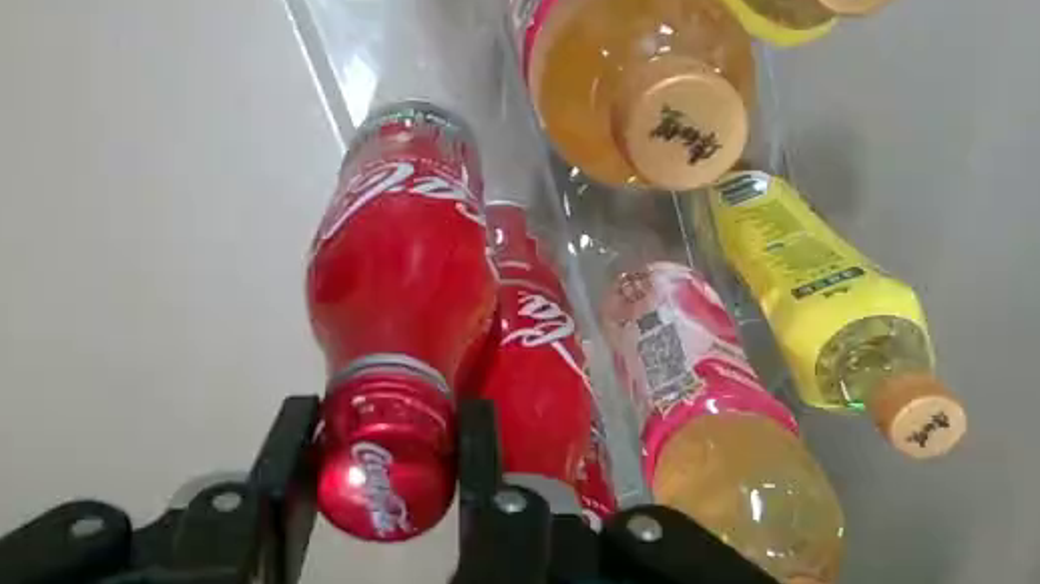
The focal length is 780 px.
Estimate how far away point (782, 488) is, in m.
0.28
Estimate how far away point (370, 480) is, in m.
0.14
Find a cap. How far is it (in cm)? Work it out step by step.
Position in the image: (677, 113)
Edges: (631, 75), (726, 170)
Size in the image = √((726 − 631)² + (170 − 75)²) = 134 px
True size ≈ 3.2 cm
Distance = focal length × true size / size in the image = 780 × 3.2 / 134 = 18.6 cm
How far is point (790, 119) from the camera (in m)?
0.48
